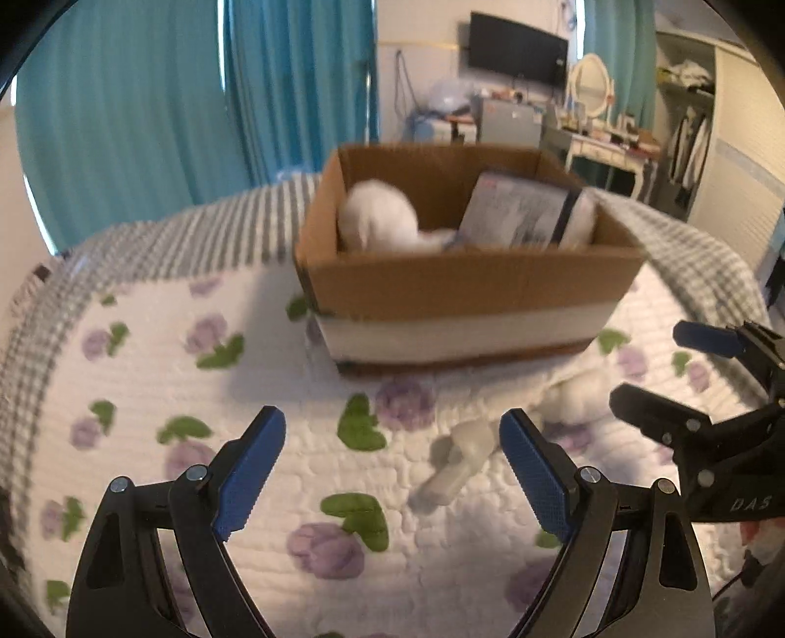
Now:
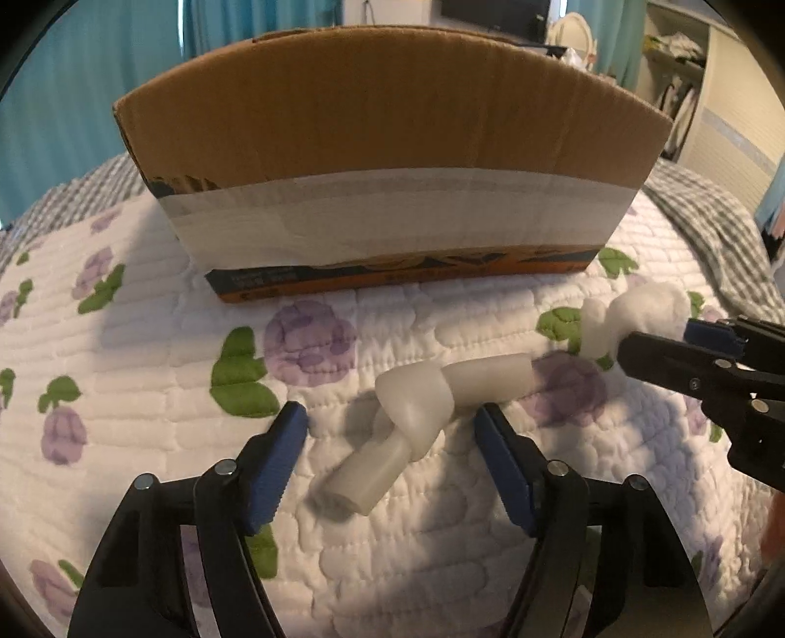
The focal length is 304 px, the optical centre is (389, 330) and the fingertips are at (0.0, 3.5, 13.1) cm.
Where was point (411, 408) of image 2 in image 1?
[472, 445]
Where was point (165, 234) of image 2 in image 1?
[271, 311]
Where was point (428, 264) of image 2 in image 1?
[480, 357]
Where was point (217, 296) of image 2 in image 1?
[338, 372]
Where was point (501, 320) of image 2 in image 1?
[525, 391]
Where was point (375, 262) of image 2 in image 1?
[451, 358]
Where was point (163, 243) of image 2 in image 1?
[273, 319]
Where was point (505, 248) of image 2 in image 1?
[529, 347]
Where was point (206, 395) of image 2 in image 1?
[334, 437]
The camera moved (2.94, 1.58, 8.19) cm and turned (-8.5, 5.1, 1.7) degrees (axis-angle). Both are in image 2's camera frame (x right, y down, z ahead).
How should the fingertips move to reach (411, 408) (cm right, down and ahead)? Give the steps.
In image 1: (472, 445)
Lens distortion: too large to triangulate
Depth by eye ≈ 9.7 cm
Right of the camera = (x - centre x) · depth / focal length = (411 - 389) · 9.7 / 304 = 0.7 cm
Down from the camera = (y - centre y) · depth / focal length = (408 - 330) · 9.7 / 304 = 2.5 cm
From the fingertips = (right, down, depth) - fingertips = (0.7, 2.5, 9.7) - (0.0, 3.5, 13.1) = (0.7, -1.0, -3.4) cm
Would closing now pinch that exact spot? no
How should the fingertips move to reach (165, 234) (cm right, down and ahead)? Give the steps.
In image 1: (271, 311)
Lens distortion: too large to triangulate
Depth by eye ≈ 15.9 cm
Right of the camera ≈ -15.5 cm
Down from the camera ≈ -6.6 cm
From the fingertips = (right, down, depth) - fingertips = (-15.5, -6.6, 15.9) - (0.0, 3.5, 13.1) = (-15.5, -10.1, 2.8) cm
Would closing now pinch that exact spot? no
